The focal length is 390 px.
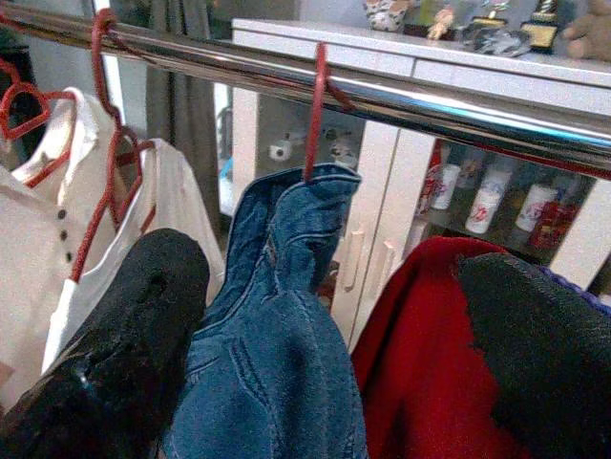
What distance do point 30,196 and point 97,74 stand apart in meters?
0.178

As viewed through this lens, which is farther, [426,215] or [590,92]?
[426,215]

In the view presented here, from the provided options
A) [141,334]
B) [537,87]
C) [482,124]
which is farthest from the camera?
[537,87]

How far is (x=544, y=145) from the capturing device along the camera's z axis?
0.136 metres

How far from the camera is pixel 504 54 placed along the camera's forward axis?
549 mm

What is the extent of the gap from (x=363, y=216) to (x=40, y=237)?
548mm

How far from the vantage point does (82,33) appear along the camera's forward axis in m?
0.248

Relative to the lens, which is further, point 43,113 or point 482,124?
point 43,113

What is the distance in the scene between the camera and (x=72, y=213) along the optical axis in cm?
38.6

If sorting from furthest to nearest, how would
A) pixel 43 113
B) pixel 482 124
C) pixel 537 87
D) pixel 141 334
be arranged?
pixel 537 87 → pixel 43 113 → pixel 482 124 → pixel 141 334

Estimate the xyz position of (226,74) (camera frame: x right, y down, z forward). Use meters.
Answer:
(-0.041, -0.078, 0.197)

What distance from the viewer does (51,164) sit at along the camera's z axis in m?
0.374

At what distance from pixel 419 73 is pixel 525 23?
1.012ft

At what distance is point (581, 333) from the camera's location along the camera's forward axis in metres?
0.070

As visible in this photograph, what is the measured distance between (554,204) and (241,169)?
0.622 metres

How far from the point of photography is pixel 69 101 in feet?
1.285

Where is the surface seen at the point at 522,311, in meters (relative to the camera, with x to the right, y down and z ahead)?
(0.047, 0.018, 0.083)

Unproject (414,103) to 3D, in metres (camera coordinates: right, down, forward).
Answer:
(0.044, -0.049, 0.155)

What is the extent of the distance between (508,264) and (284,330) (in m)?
0.100

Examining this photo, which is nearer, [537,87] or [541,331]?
[541,331]

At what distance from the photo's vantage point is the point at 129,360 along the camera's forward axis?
0.203ft

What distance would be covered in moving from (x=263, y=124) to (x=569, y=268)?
2.063 ft

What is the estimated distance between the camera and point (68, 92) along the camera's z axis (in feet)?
1.286
